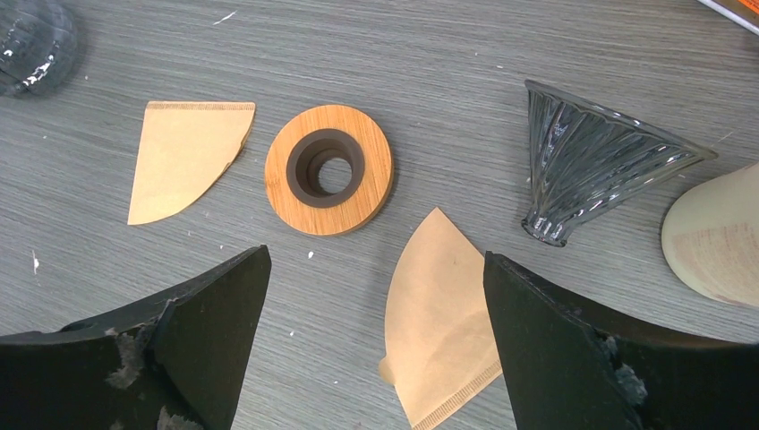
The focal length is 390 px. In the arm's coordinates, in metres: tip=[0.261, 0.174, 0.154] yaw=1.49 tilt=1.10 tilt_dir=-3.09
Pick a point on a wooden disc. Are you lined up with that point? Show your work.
Wooden disc: pixel (333, 132)
Where the gripper would land, going straight down: (423, 277)
Error right in the picture ≈ -0.062 m
Error up in the picture ≈ 0.106 m
Picture right, in the arm's axes = (cos(yaw), sin(yaw)) = (cos(1.49), sin(1.49)) = (0.081, 0.997)
Picture up, in the arm's axes = (-sin(yaw), cos(yaw)) = (-0.997, 0.081)
Move = error right · picture right + error up · picture up = -0.062 · (0.081, 0.997) + 0.106 · (-0.997, 0.081) = (-0.111, -0.053) m
Target = tip + move = (0.261, 0.174) + (-0.111, -0.053) = (0.150, 0.121) m
Distance to move = √((-0.111)² + (-0.053)²) = 0.123 m
Lined up (within 0.02 m)? 0.123 ≥ 0.02, so no
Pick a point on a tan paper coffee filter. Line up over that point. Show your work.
Tan paper coffee filter: pixel (441, 363)
Where the gripper would land, going straight down: (423, 277)
Error right in the picture ≈ 0.012 m
Error up in the picture ≈ -0.059 m
Picture right, in the arm's axes = (cos(yaw), sin(yaw)) = (cos(1.49), sin(1.49)) = (0.081, 0.997)
Picture up, in the arm's axes = (-sin(yaw), cos(yaw)) = (-0.997, 0.081)
Move = error right · picture right + error up · picture up = 0.012 · (0.081, 0.997) + (-0.059) · (-0.997, 0.081) = (0.060, 0.007) m
Target = tip + move = (0.261, 0.174) + (0.060, 0.007) = (0.321, 0.181) m
Distance to move = √(0.060² + 0.007²) = 0.060 m
Lined up before the move (within 0.02 m)? 0.060 ≥ 0.02, so no
